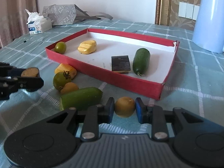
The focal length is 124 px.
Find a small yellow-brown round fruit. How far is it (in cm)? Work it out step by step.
Position in the image: (125, 106)
Edge pixels: (124, 96), (124, 117)
Apparent span = 117 - 96 = 21 px
Physical span ≈ 2.2 cm
Distance = focal length × physical span / apparent span = 124 × 2.2 / 21 = 13.0 cm
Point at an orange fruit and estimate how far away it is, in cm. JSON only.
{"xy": [69, 88], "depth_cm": 17.6}
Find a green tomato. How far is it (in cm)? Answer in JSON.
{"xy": [61, 80], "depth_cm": 19.0}
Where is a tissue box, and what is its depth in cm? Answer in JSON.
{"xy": [39, 25], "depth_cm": 52.4}
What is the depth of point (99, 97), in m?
0.173
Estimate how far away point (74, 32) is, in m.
0.506
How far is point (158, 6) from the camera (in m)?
0.614
